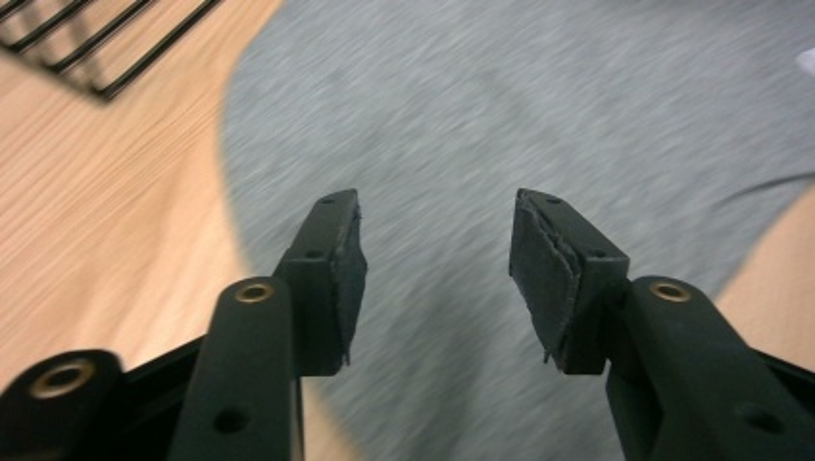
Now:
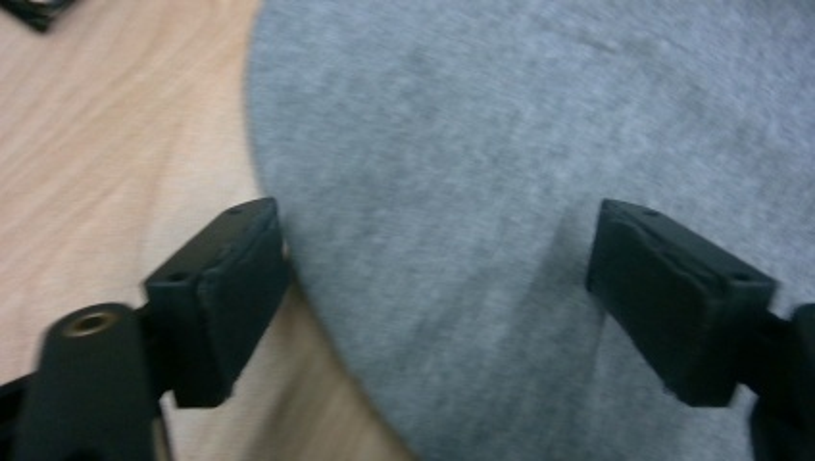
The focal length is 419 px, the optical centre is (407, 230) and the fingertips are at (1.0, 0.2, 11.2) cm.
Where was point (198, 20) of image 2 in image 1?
[201, 89]
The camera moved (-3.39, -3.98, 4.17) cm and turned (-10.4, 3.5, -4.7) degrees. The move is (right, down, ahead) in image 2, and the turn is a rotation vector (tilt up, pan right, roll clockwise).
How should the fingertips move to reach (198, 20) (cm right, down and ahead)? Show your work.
In image 1: (201, 89)
Lens distortion: small
With the camera's turn undone = (201, 89) rotated by (10.4, -3.5, 4.7) degrees = (165, -29)
Parallax in y = -29 - 20 = -49 px
Pixels from centre = -29 - 230 = -259 px
Depth = (focal length * move down - pixels from centre * move ahead) / parallax = (419 * (-3.98) - (-259) * 4.17) / (-49) = (-1667.62 - (-1080.03)) / (-49) = -587.59 / (-49) = 12.0 cm
Right of the camera = (x - centre x) * depth / focal length = (198 - 407) * 12.0 / 419 = -6.0 cm
Down from the camera = (y - centre y) * depth / focal length = (20 - 230) * 12.0 / 419 = -6.0 cm
Offset = (right, down, depth) - fingertips = (-6.0, -6.0, 12.0) - (1.0, 0.2, 11.2) = (-7.0, -6.2, 0.8) cm
Would closing now pinch that exact spot? no
